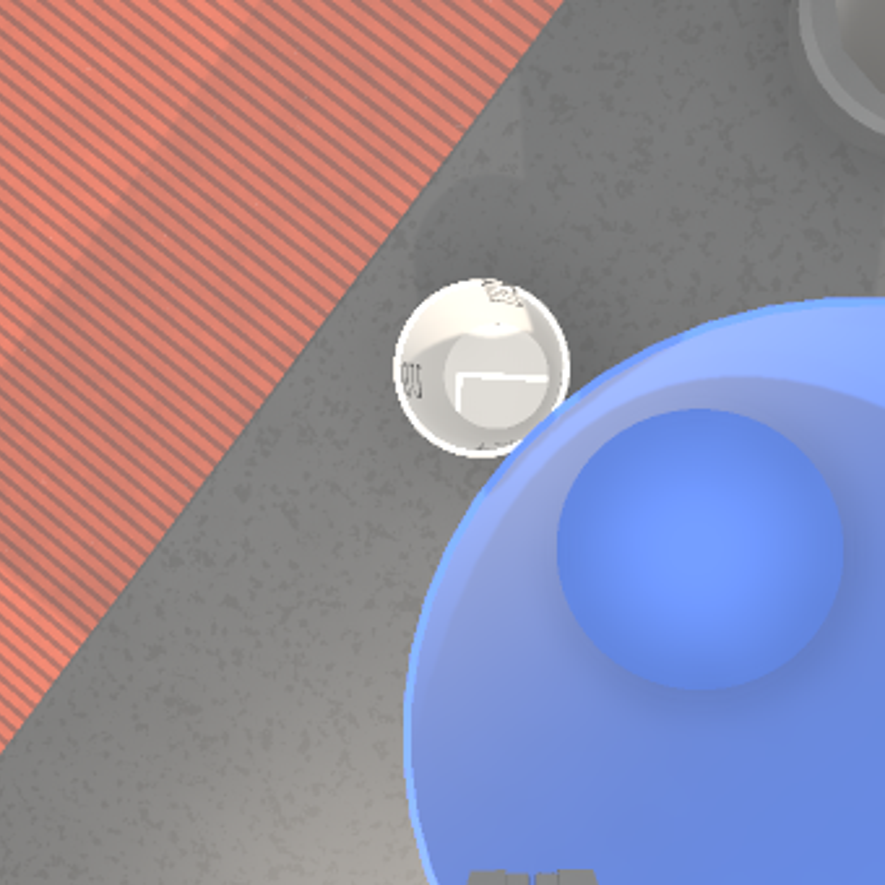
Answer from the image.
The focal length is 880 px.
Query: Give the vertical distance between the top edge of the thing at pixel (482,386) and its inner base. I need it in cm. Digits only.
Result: 3.7
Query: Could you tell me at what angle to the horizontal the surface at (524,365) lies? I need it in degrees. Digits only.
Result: 0
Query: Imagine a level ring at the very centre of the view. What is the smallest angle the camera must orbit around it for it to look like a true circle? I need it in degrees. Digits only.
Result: 11
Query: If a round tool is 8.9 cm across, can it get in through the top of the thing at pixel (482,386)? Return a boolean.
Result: False
